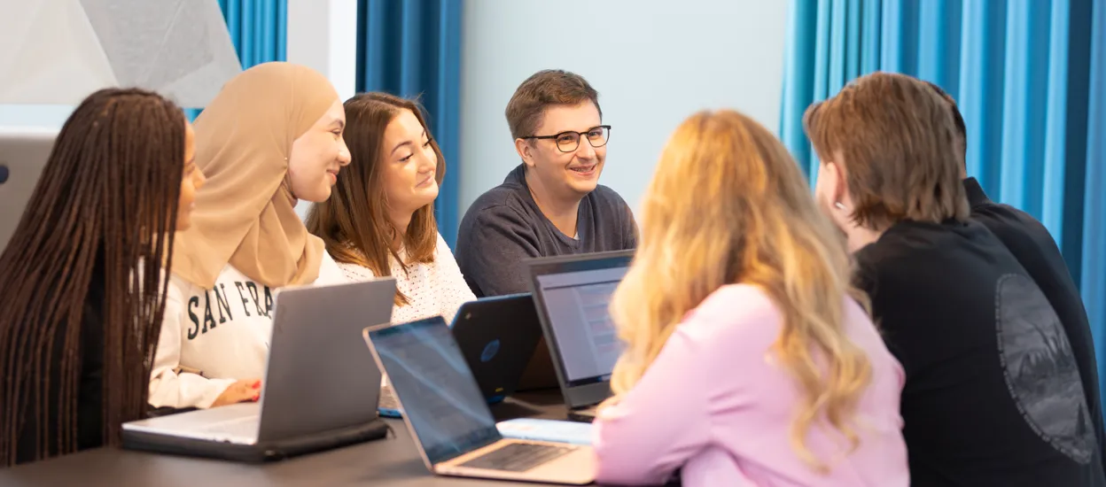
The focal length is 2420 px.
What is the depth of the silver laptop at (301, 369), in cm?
338.0
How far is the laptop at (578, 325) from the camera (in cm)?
372.2
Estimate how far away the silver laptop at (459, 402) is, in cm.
336.7
